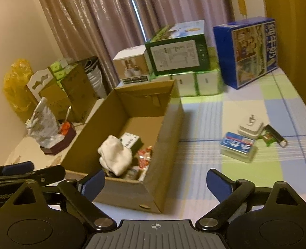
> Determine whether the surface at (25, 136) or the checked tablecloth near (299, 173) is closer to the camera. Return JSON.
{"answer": "checked tablecloth near (299, 173)"}
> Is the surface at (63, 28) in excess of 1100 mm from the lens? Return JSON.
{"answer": true}
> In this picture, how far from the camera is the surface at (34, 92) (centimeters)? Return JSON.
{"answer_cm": 128.9}
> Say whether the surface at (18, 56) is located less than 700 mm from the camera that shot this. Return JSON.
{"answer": false}
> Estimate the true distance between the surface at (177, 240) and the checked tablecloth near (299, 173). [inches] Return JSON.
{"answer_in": 16.5}
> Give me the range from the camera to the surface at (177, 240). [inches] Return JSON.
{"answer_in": 1.9}
